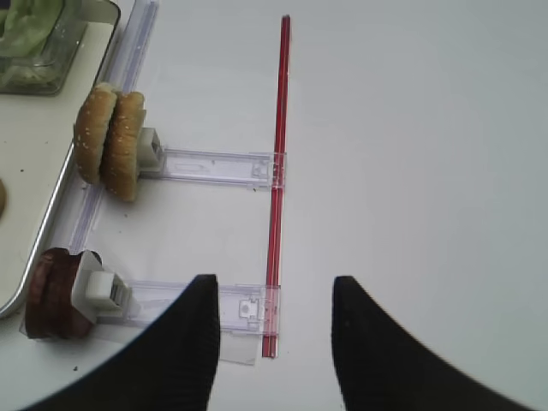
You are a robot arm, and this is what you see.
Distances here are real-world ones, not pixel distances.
straight-line distance pixel column 141, row 19 to pixel column 368, row 372	20.1 inches.
depth separation pixel column 526, row 294 to pixel column 141, row 19	5.7 inches.
extra depth of pixel column 233, row 126 over pixel column 368, row 372	13.5 inches.
measured depth of pixel column 454, row 92	18.4 inches.
